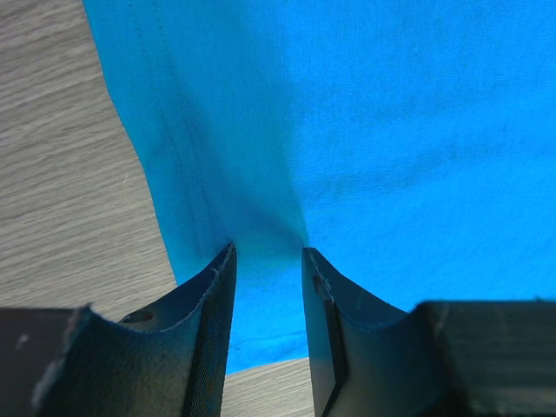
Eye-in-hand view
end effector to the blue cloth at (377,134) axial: 1 inch
